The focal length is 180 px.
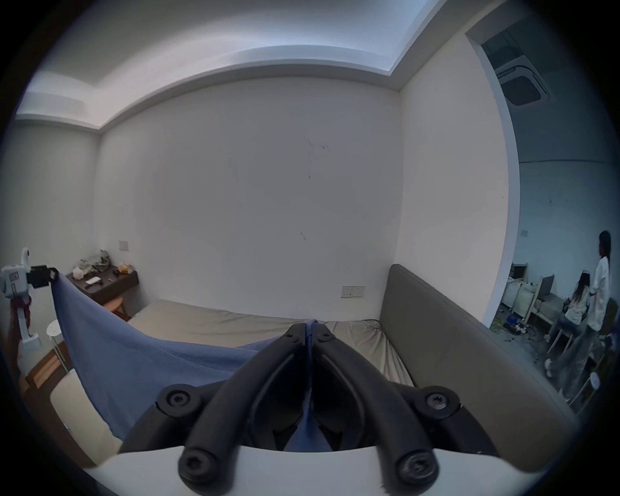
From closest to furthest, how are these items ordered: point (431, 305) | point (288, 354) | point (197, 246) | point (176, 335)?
point (288, 354)
point (431, 305)
point (176, 335)
point (197, 246)

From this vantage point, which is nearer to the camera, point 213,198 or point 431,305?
point 431,305

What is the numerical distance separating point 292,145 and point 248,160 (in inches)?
12.24

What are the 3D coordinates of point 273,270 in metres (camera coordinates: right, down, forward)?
(-0.260, 0.157, 1.263)

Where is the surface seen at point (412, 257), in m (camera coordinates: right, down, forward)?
(0.638, 0.057, 1.030)

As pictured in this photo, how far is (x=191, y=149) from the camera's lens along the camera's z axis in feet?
3.504

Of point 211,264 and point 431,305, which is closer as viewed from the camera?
point 431,305

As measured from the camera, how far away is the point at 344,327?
4.128 ft

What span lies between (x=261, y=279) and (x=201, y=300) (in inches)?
23.11

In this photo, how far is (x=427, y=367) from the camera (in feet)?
2.082

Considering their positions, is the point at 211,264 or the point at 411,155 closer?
the point at 411,155

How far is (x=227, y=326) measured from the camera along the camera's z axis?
114.2 centimetres

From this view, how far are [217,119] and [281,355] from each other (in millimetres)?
1535

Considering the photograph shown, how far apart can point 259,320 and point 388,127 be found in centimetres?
169.7

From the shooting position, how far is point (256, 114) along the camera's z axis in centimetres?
102.8

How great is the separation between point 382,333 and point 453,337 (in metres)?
0.696

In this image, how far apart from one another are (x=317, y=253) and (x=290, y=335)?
115.1cm

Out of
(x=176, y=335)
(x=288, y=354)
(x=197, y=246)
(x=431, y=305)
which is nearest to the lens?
(x=288, y=354)

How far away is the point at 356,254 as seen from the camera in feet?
4.082

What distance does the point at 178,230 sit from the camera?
119.1cm

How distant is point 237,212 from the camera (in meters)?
1.176

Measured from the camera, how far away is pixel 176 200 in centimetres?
114.4

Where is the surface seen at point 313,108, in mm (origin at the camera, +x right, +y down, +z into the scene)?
(20, -963, 1025)
